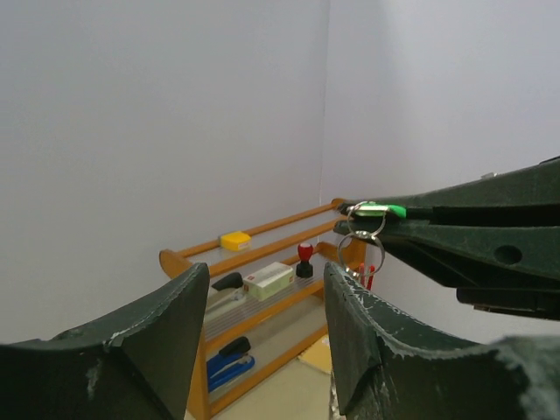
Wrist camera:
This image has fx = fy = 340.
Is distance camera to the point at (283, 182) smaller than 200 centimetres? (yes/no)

Yes.

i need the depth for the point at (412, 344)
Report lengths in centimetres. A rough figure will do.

6 centimetres.

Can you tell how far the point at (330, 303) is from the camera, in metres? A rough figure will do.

0.13 metres.

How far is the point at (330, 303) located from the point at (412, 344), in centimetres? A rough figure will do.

7 centimetres.

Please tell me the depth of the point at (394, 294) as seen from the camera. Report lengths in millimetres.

891 millimetres.

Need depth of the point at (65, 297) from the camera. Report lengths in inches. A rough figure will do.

22 inches.

